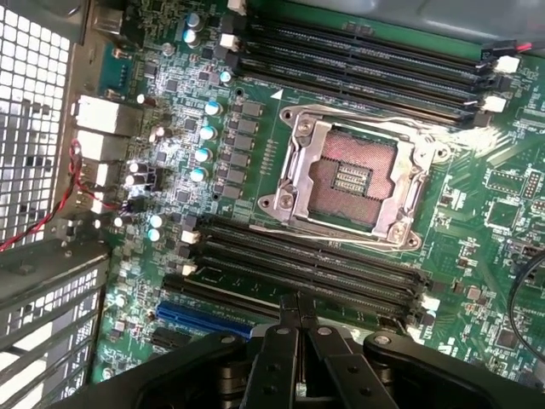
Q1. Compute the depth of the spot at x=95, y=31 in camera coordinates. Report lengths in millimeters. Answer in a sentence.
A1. Measured from the camera, the spot at x=95, y=31 is 186 mm away.

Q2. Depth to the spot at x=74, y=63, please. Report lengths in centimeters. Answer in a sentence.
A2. In camera coordinates, the spot at x=74, y=63 has a depth of 17.8 cm.

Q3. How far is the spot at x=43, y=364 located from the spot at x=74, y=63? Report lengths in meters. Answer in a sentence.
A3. The 3D distance between the spot at x=43, y=364 and the spot at x=74, y=63 comes to 0.169 m.

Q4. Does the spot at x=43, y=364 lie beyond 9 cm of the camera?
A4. Yes

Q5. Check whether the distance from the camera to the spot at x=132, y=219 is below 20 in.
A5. Yes

